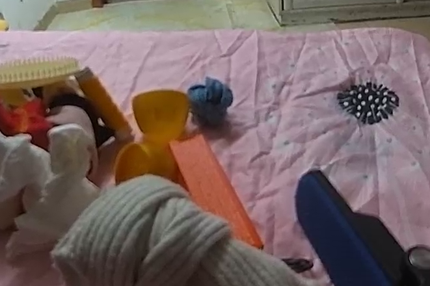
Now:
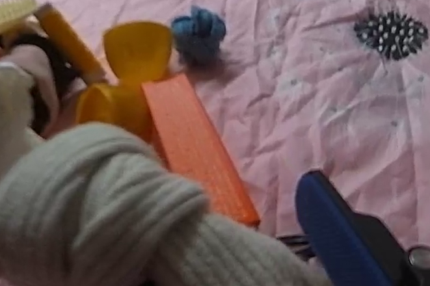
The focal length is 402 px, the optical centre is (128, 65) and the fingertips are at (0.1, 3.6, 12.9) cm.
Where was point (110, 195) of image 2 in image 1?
[170, 226]
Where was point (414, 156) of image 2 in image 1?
[379, 201]
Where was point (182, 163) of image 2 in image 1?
[205, 204]
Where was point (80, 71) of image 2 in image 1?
[113, 128]
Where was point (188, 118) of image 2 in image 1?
[208, 171]
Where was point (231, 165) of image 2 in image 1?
[241, 206]
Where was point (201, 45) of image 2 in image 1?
[213, 110]
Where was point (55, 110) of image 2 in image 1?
[96, 159]
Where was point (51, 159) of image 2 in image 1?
[123, 202]
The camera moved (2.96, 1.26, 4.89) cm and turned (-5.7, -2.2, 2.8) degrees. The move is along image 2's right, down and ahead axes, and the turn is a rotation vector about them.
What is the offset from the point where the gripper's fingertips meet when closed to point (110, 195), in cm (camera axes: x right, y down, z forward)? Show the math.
In image 1: (170, 226)
Lens distortion: significant, but it mostly cancels in the depth
Corrected for the turn = (170, 226) rotated by (5.7, 2.2, -2.8) degrees = (191, 179)
Parallax in x = 191 - 110 = 81 px
Pixels from centre = 191 - 128 = 63 px
Depth = (focal length * move right - pixels from centre * move ahead) / parallax = (402 * 2.96 - 63 * 4.89) / 81 = (1189.92 - 308.07) / 81 = 881.85 / 81 = 10.9 cm
Right of the camera ~ -0.5 cm
Down from the camera ~ 3.7 cm
From the fingertips = (right, down, depth) - fingertips = (-0.5, 3.7, 10.9) - (0.1, 3.6, 12.9) = (-0.6, 0.1, -2.0) cm
Between the fingers? yes
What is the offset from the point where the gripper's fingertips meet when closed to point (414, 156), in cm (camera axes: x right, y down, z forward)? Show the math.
In image 1: (379, 201)
Lens distortion: too large to triangulate
Depth ~ 14.0 cm
Right of the camera ~ 12.6 cm
Down from the camera ~ 4.0 cm
From the fingertips = (right, down, depth) - fingertips = (12.6, 4.0, 14.0) - (0.1, 3.6, 12.9) = (12.5, 0.4, 1.1) cm
Between the fingers? no
